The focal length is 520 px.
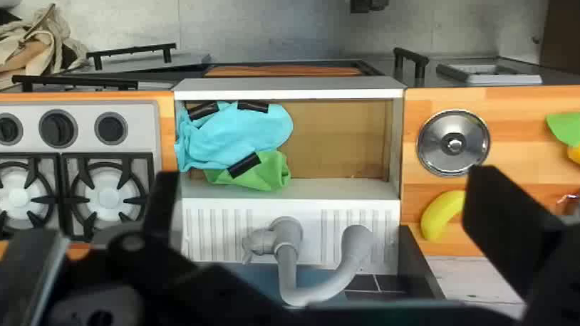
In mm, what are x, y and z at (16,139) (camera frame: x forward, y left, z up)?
(776, 427, 35)

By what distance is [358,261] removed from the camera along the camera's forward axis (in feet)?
2.048

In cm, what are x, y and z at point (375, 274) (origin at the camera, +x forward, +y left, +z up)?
(81.3, -12.6, -16.6)

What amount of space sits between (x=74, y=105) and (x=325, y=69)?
53.4 centimetres

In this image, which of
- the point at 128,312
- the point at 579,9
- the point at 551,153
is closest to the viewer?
the point at 128,312

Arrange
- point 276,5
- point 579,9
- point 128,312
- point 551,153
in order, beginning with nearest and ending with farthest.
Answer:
point 128,312 → point 551,153 → point 579,9 → point 276,5

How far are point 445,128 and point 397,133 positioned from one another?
0.070 metres

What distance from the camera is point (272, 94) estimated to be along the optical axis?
0.802 m

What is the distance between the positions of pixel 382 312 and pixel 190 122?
29.54 inches

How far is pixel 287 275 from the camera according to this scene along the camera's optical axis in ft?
2.267

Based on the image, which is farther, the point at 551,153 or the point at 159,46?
the point at 159,46

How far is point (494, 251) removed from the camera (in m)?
0.145

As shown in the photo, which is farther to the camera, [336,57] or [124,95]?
[336,57]

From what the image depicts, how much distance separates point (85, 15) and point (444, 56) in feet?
3.111

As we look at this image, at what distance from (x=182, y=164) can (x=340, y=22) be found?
71.7 cm

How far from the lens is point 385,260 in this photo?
80.7 centimetres

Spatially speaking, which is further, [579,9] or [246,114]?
[579,9]

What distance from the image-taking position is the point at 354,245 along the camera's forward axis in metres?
0.642

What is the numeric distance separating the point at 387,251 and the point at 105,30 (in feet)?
3.203

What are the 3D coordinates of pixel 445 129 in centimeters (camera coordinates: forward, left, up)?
(75.2, -21.4, 4.7)

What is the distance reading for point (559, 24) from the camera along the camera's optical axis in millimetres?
1228

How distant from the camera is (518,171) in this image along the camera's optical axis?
770 millimetres

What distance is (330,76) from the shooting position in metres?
0.985
